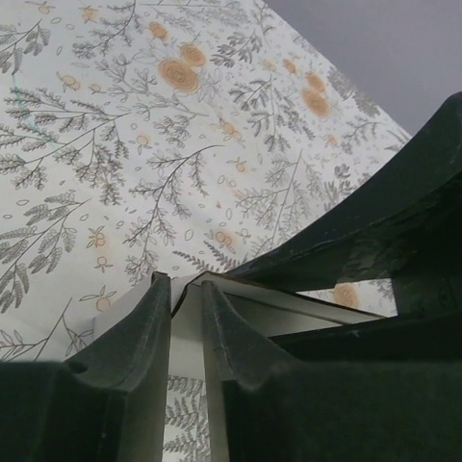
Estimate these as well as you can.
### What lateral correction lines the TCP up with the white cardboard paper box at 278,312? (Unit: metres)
Right 0.036 m.

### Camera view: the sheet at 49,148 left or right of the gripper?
Left.

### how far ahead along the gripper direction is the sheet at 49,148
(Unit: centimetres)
Approximately 13.6 cm.

